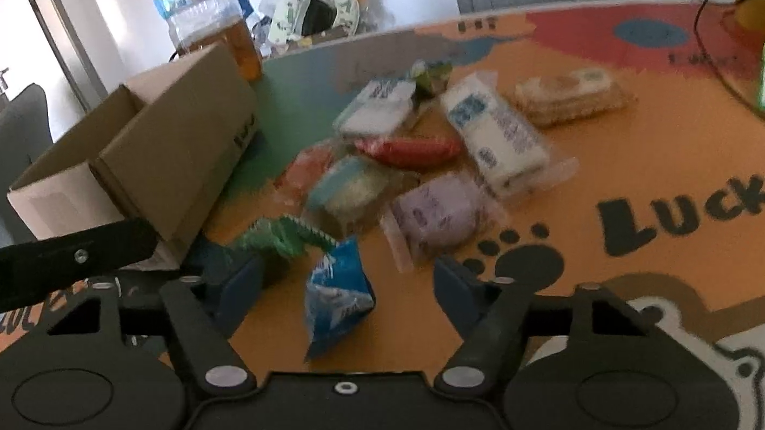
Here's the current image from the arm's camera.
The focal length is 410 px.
Suppose the cardboard box @ (155,152) gets flicked horizontally so it leaves the picture as soon as possible. Does it go right or left? left
If this scene were split into depth-ordered layers for compositing, would the layer for the small red snack packet @ (399,152) sit above the layer for the blue pack? no
Would the lens need a shorter focus distance for the small red snack packet @ (399,152) than for the blue pack? no
To tow the cardboard box @ (155,152) toward the nearer side edge of the picture, do you pull it left? yes
